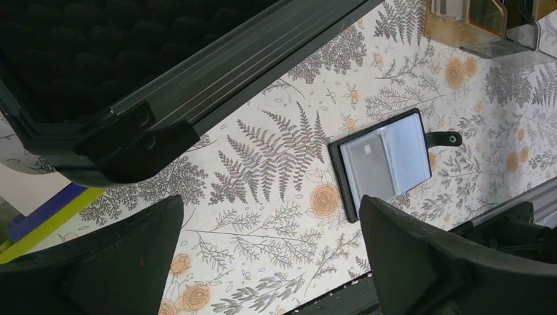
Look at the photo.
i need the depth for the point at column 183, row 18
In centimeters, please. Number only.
15.1

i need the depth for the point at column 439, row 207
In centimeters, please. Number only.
46.1

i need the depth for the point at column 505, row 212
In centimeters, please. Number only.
53.1

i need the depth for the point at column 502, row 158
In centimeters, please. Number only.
53.0

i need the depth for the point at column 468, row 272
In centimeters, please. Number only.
6.7

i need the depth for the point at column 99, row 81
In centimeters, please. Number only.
13.4

